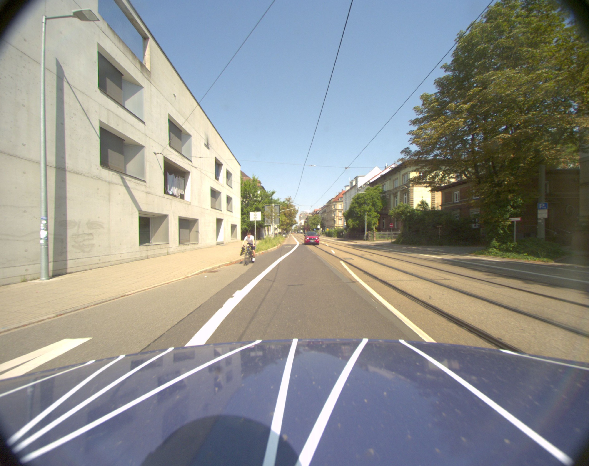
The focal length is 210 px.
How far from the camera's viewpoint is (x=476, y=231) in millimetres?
20843

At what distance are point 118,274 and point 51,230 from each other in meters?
2.49

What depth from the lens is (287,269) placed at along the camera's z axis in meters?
9.47

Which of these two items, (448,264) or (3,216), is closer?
(3,216)

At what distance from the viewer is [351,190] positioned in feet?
216

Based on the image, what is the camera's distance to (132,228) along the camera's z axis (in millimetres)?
10725

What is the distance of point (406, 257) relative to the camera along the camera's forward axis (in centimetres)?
1253

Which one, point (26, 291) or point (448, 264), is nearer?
point (26, 291)

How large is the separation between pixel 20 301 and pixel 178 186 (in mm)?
12065

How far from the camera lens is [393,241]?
3206 cm

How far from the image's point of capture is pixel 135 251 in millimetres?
10901

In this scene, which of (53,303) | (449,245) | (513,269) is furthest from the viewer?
(449,245)

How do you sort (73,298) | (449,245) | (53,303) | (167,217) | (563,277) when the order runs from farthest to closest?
(449,245) → (167,217) → (563,277) → (73,298) → (53,303)

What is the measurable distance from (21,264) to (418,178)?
67.9ft

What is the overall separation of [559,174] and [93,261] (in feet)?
121

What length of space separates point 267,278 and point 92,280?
6.13 metres

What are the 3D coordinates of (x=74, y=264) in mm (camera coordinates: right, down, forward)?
(-8380, 1123, 7847)

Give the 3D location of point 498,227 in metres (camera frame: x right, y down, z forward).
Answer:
(13.23, -0.49, 13.46)

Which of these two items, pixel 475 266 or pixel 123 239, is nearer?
pixel 475 266

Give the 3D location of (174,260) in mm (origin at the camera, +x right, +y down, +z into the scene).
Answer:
(-7109, 1466, 12135)

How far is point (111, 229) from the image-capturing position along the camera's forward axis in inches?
372

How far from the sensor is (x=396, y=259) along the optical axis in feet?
37.4

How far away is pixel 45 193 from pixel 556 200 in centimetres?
3633
